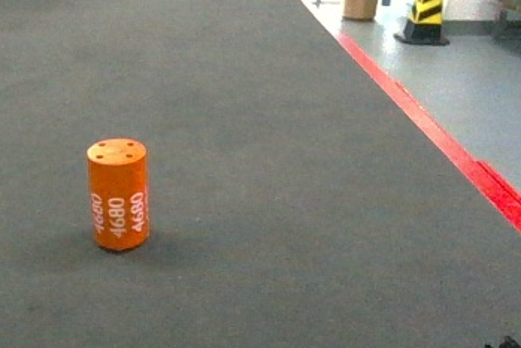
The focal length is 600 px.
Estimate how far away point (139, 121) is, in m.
0.715
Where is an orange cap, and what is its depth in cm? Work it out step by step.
Position in the image: (120, 193)
Endpoints: (116, 137), (120, 251)
Apparent size = sqrt((120 - 116)^2 + (251 - 137)^2) = 114 px
Physical size: about 8.7 cm
Distance from the camera = focal length * physical size / apparent size = 600 * 8.7 / 114 = 45.8 cm
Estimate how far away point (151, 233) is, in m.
0.490
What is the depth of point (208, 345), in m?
0.379
